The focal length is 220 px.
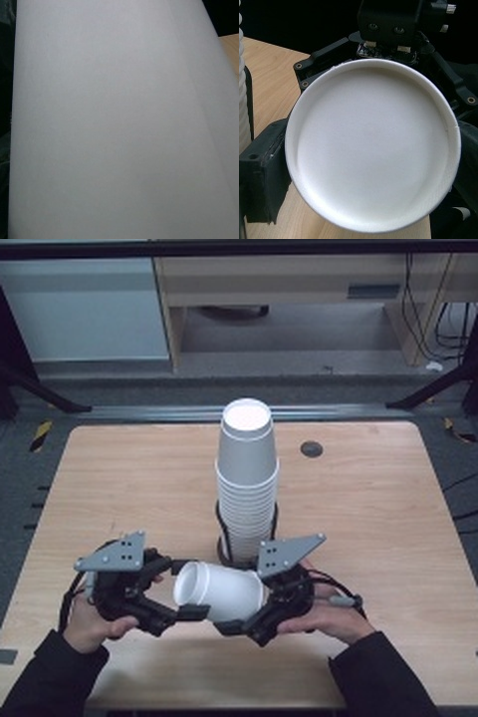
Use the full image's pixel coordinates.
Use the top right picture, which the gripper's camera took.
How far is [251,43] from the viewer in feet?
1.782

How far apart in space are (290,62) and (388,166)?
0.482 meters

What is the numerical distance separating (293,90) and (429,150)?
37.6cm

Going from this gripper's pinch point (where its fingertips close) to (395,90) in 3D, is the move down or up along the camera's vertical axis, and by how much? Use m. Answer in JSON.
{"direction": "up", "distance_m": 0.018}

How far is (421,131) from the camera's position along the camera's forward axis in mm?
79

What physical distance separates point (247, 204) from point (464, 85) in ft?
0.509

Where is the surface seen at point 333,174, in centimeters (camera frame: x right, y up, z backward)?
(-0.9, -2.0, -7.9)

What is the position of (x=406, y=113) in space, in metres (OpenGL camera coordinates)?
(0.017, 0.002, -0.080)

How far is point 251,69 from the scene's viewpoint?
0.442 m

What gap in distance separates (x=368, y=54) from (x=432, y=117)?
0.346 ft

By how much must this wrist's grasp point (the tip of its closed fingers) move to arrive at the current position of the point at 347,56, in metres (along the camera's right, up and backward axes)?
(-0.013, 0.063, -0.076)

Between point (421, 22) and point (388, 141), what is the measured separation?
0.111m

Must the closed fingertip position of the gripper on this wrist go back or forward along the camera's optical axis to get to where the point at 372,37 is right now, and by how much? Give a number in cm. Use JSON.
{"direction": "forward", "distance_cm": 4.6}

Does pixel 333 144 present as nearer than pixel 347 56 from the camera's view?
Yes

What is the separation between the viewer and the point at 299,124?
0.078 m

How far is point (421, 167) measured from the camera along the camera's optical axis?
0.079 m

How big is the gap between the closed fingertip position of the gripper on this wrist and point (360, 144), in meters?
0.034

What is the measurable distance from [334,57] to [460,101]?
0.105m

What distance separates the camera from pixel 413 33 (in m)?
0.150

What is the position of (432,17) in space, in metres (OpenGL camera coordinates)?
(0.050, 0.069, -0.148)

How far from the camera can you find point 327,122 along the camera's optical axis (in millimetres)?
80

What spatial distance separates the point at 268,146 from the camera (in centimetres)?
7.3

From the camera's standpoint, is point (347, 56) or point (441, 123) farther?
point (347, 56)

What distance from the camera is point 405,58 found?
170 mm
